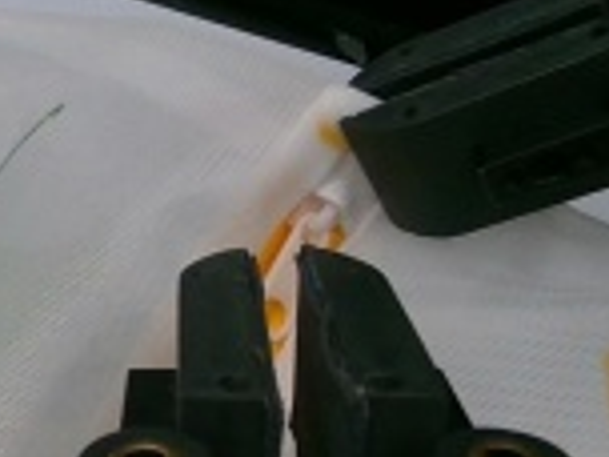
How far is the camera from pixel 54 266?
0.213m

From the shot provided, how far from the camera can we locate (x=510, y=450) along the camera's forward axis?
70mm

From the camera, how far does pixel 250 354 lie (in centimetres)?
8.2

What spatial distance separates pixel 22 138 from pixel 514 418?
6.01 inches

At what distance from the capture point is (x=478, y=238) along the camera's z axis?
22.6cm

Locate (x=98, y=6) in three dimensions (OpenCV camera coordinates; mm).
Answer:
(-70, -75, 292)

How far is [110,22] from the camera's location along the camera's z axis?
28.6 centimetres

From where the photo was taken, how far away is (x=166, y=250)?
218 millimetres

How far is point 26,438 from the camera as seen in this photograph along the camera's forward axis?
0.179 meters

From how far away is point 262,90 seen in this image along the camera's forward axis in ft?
0.857

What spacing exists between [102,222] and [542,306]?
11.1 cm

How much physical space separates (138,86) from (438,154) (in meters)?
0.147

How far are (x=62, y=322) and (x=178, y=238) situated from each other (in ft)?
0.124

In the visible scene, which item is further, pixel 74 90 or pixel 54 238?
pixel 74 90

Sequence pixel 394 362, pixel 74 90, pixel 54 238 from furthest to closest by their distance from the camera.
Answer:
pixel 74 90
pixel 54 238
pixel 394 362

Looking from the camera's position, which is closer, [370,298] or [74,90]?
[370,298]

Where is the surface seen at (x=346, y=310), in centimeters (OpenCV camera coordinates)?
(0.4, 0.8, 8.9)

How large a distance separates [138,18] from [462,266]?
5.46 inches

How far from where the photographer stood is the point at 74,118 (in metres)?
0.252

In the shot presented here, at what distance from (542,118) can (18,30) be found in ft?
0.658

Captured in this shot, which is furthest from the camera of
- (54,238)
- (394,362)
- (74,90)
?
(74,90)

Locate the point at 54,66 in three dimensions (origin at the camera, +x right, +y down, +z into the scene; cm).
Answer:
(-7.9, -5.1, 26.9)
